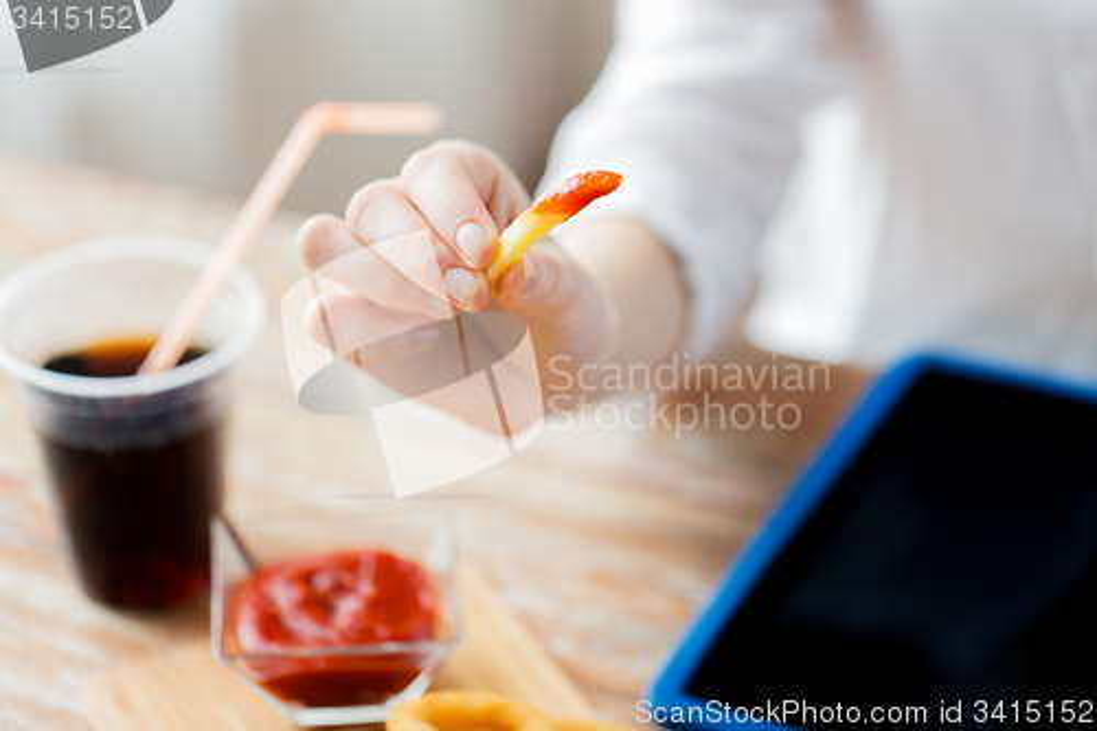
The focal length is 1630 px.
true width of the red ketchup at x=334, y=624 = 7 centimeters
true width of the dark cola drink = 6 centimeters
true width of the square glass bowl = 7 centimeters
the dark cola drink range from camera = 59 centimeters
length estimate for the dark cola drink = 10 centimeters
